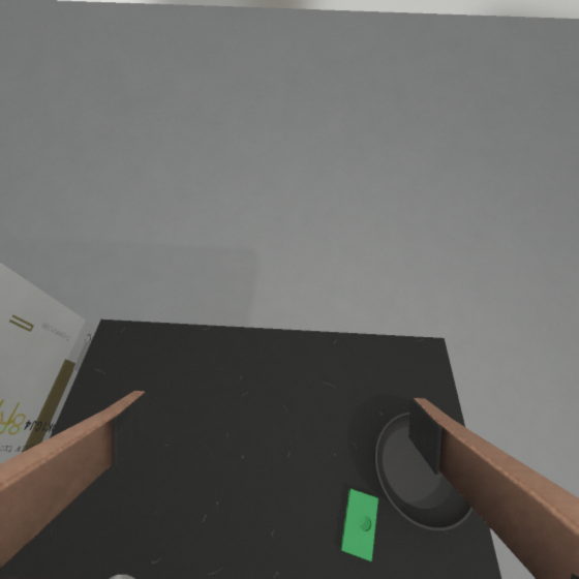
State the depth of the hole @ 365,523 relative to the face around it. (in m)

0.006

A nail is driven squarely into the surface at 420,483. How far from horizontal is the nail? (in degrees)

90

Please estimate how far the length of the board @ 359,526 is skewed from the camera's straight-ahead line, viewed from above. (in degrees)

15

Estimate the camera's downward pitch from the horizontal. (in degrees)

59

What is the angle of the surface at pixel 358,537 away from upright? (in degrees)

90

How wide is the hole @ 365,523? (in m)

0.016

